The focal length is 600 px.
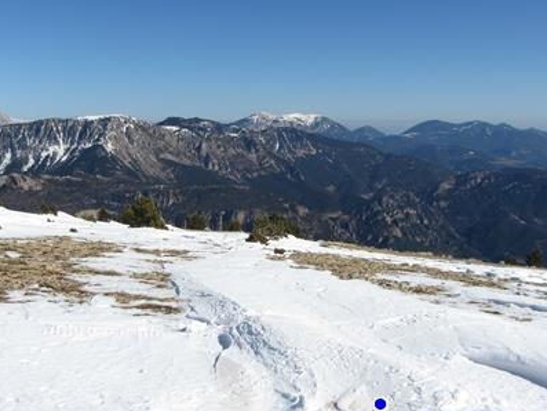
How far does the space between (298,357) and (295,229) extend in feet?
219

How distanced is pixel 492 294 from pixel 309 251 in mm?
14259

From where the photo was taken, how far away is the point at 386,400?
9.43 m

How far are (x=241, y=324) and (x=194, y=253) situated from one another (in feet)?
54.2

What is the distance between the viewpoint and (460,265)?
34711mm

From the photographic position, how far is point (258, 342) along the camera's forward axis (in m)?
12.2

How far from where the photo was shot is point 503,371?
1120 centimetres

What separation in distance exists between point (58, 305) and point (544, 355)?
11488 millimetres

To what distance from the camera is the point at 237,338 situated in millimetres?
12751

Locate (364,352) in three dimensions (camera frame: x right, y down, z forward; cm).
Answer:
(173, 281, 1146)

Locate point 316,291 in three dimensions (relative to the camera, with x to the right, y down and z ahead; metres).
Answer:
(1.33, 2.70, 18.75)

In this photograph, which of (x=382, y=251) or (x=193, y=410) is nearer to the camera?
(x=193, y=410)

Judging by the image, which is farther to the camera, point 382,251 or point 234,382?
point 382,251

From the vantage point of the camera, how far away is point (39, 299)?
15.9 meters

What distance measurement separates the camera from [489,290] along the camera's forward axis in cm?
2345

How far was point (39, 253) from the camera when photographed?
2482cm

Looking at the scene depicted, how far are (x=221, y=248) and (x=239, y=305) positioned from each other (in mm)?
16707

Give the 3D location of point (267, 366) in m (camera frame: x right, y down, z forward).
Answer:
(-0.11, 3.01, 11.12)

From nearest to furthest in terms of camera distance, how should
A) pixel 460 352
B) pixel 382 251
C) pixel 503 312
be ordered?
pixel 460 352 < pixel 503 312 < pixel 382 251

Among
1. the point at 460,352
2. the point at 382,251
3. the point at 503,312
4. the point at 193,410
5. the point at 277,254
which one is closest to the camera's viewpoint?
the point at 193,410

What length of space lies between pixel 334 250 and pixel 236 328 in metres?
26.3

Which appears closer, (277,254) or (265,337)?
(265,337)

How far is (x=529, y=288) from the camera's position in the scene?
25.3 m
